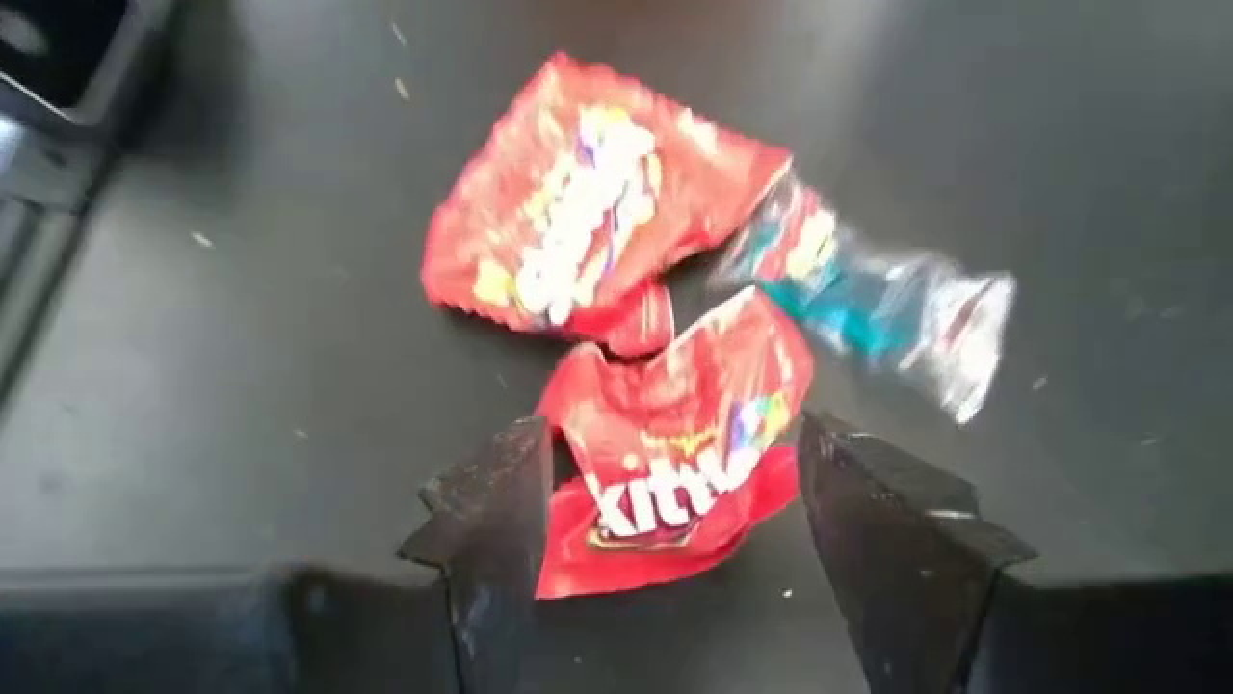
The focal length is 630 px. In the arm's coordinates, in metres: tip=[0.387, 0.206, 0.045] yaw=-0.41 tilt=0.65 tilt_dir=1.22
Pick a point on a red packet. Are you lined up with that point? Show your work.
Red packet: pixel (665, 473)
Spot straight below the gripper: (667, 464)
Offset right in the picture ≈ -0.001 m
Offset up in the picture ≈ -0.001 m
Picture right, in the arm's axes = (cos(yaw), sin(yaw)) = (cos(-0.41), sin(-0.41)) = (0.917, -0.399)
Picture up, in the arm's axes = (-sin(yaw), cos(yaw)) = (0.399, 0.917)
Move = offset right × picture right + offset up × picture up = -0.001 × (0.917, -0.399) + (-0.001) × (0.399, 0.917) = (-0.001, -0.001) m
Goal = tip + move = (0.387, 0.206) + (-0.001, -0.001) = (0.386, 0.205) m
Distance to move = √((-0.001)² + (-0.001)²) = 0.001 m
Lined up (within 0.02 m)? 0.001 < 0.02, so yes
